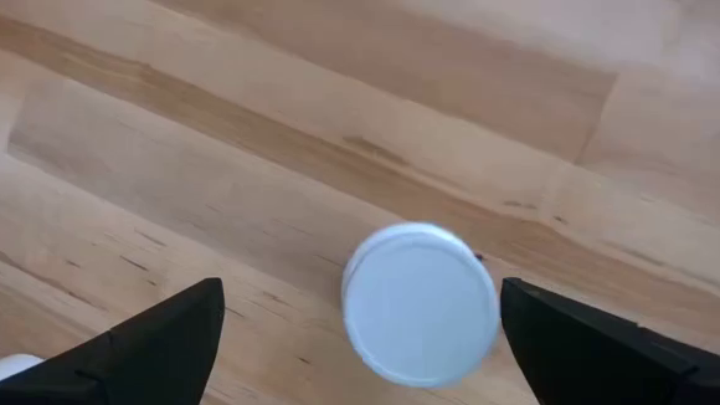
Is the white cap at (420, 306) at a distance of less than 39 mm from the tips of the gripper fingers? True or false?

True

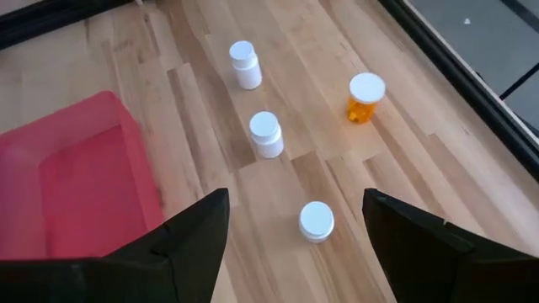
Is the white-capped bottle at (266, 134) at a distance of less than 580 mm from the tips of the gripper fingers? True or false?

True

